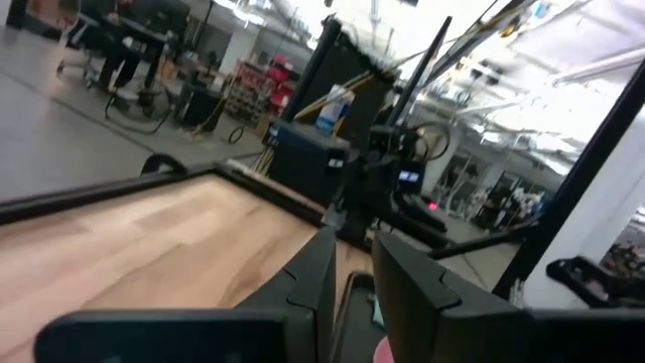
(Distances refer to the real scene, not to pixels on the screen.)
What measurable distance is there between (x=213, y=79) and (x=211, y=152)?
133.7 centimetres

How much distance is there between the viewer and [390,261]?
8.3 cm

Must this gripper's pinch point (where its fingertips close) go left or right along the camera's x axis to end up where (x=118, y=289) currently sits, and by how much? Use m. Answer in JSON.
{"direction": "left", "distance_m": 0.200}

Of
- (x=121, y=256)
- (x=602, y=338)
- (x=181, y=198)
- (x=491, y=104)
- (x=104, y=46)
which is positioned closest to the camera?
(x=602, y=338)

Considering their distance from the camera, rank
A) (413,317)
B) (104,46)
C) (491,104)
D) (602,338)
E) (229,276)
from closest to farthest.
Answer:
(602,338) < (413,317) < (229,276) < (104,46) < (491,104)

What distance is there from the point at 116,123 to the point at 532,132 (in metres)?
4.755

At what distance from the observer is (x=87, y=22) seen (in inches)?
127.16

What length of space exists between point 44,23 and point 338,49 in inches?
171.92

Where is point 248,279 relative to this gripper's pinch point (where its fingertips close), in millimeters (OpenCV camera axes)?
(-103, 96, 284)

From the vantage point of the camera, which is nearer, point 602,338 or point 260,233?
point 602,338

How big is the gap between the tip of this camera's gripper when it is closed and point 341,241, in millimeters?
528

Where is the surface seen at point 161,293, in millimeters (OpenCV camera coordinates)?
(-158, 106, 314)

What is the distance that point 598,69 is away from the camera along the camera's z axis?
351.0 cm

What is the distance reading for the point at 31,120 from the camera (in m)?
2.215

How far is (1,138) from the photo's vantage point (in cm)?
187.8

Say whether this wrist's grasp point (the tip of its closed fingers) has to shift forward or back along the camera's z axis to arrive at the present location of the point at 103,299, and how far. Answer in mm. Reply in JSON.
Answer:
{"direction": "forward", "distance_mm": 170}

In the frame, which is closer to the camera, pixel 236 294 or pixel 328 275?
pixel 328 275

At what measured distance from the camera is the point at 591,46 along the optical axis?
3416mm

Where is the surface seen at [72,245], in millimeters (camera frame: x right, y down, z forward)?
(-249, 60, 318)

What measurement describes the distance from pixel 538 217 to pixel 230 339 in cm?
82.0

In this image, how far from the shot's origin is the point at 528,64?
413.2cm

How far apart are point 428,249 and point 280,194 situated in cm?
35.9

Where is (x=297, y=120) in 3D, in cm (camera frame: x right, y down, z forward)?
(-10.8, -25.1, 128.4)

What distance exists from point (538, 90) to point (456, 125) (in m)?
1.059

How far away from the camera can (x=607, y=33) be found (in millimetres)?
3156

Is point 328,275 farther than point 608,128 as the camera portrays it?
No

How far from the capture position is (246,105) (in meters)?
4.382
